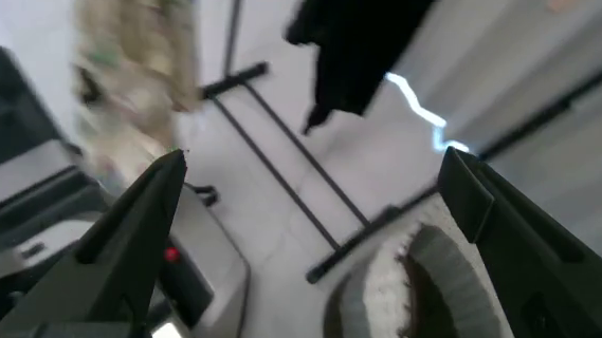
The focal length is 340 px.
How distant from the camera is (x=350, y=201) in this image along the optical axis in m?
1.19

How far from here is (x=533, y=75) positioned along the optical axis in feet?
3.58

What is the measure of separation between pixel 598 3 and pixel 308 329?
1174mm

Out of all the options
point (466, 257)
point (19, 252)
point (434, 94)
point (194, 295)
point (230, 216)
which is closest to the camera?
point (19, 252)

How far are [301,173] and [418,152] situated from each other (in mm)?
512

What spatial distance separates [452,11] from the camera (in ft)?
4.14

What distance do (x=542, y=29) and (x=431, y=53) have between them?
432mm

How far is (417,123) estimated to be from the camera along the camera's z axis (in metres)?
1.46

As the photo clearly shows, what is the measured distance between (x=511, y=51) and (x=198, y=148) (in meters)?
1.07

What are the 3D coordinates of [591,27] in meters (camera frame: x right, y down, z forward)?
(0.791, -0.385, 0.945)

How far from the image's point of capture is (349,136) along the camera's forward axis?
4.361 feet

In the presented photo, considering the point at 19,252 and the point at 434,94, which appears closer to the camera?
the point at 19,252

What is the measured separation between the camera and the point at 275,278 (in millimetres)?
1014

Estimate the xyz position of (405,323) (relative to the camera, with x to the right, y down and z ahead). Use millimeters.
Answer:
(180, 267, 592)

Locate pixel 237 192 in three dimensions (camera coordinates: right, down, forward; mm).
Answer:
(-205, 76, 1096)

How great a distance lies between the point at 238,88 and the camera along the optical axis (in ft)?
4.19

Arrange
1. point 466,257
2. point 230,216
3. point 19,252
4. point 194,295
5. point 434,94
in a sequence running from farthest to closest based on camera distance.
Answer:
point 434,94, point 230,216, point 466,257, point 194,295, point 19,252

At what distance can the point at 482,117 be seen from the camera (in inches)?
50.17

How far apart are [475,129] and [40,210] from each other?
136.1 cm

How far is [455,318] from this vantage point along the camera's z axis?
3.003ft

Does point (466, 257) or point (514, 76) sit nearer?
point (466, 257)

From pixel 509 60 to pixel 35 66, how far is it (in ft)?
5.09

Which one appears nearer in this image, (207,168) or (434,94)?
(207,168)
